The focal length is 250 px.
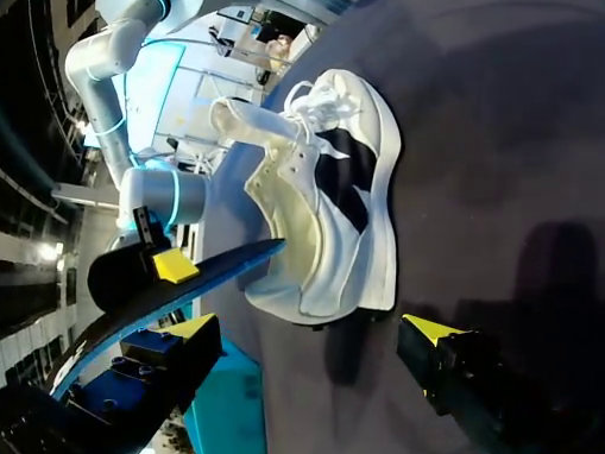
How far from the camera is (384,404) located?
192 millimetres

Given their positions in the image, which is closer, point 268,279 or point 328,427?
point 268,279

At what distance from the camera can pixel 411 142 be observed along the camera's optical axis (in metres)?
0.22

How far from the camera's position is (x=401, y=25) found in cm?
23.0

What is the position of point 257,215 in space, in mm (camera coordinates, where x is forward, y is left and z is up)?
(522, 95, 24)

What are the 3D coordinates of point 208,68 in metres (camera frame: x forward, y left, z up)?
(2.742, 1.291, 2.139)

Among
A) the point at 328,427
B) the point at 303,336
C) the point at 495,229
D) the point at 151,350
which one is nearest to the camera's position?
the point at 151,350

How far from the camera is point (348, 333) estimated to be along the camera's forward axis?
25.4 centimetres

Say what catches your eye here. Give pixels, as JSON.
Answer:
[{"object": "insole", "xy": [171, 291]}]

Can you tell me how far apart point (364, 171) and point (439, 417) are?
0.23 m

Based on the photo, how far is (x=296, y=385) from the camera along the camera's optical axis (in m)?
0.32

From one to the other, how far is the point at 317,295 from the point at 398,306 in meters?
0.08

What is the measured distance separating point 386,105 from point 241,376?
0.48 meters

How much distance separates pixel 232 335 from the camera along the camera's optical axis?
578mm

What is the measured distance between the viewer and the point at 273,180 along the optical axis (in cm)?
23.5

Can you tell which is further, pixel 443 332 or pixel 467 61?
pixel 467 61

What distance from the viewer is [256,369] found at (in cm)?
41.5

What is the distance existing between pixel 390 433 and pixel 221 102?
0.34 m
